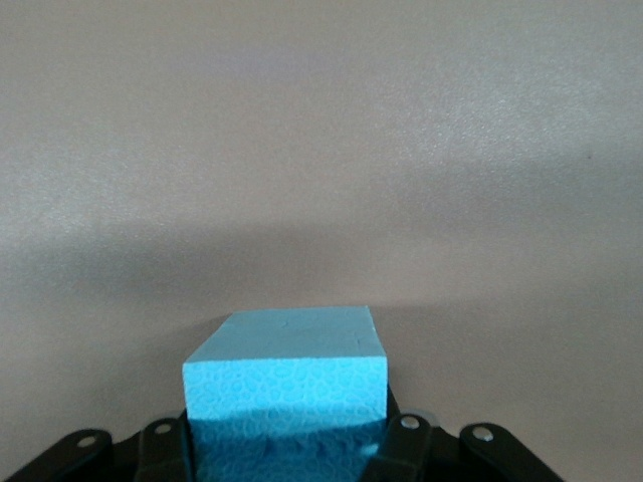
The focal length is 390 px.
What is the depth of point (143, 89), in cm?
15.5
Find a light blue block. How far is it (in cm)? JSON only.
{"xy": [286, 384], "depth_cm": 11.0}
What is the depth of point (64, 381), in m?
0.172
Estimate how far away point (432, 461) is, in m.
0.102
